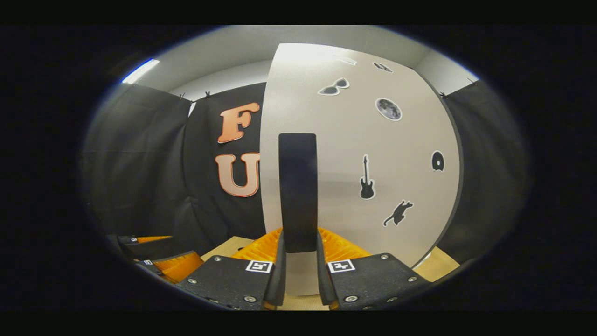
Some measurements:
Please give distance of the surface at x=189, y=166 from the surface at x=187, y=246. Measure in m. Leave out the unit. 0.691
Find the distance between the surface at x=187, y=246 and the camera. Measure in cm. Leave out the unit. 72.2
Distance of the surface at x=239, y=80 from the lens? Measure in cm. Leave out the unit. 112.7
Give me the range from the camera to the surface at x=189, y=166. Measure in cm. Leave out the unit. 68.9
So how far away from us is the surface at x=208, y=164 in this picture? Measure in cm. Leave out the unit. 69.5
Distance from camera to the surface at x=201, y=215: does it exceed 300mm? yes
